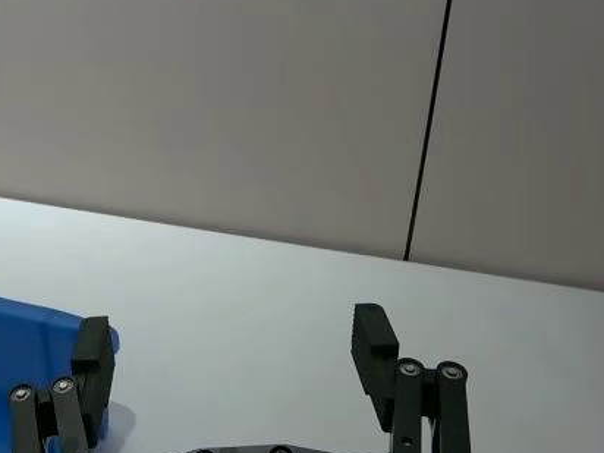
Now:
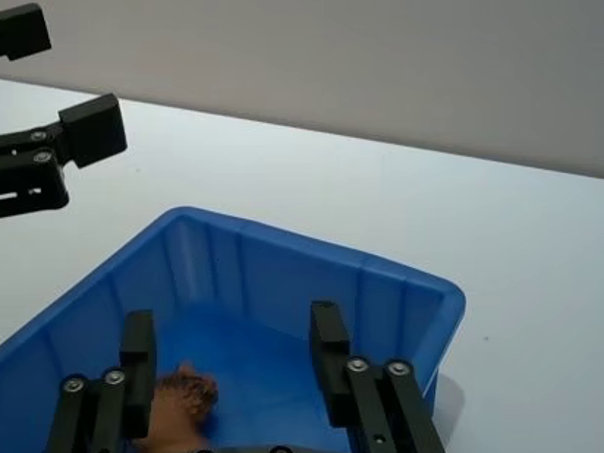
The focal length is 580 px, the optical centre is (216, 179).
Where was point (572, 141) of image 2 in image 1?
[258, 210]
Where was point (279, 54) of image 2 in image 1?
[25, 138]
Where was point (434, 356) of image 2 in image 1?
hidden
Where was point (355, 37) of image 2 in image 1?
[88, 125]
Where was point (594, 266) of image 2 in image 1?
[258, 308]
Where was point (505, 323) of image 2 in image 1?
[183, 359]
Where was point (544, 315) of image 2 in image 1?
[214, 350]
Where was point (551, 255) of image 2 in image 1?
[229, 302]
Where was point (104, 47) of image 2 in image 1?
out of view
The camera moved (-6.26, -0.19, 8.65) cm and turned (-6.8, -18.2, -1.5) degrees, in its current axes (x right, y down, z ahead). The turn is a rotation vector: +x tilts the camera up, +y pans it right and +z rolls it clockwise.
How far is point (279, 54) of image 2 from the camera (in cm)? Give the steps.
Match in image 1: (25, 138)
Lens distortion: small
Corrected for the turn = (25, 138) rotated by (6.8, 18.2, 1.5) degrees = (216, 69)
Shift in x = 216 - 279 = -63 px
Pixels from centre = 216 - 216 = 0 px
Depth = (focal length * move right - pixels from centre * move ahead) / shift = (580 * (-6.26) - 0 * 8.65) / (-63) = (-3630.8 - 0) / (-63) = -3630.8 / (-63) = 57.6 cm
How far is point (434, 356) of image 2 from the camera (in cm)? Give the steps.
Match in image 1: hidden, so can't triangulate
Depth by eye: about 24.1 cm
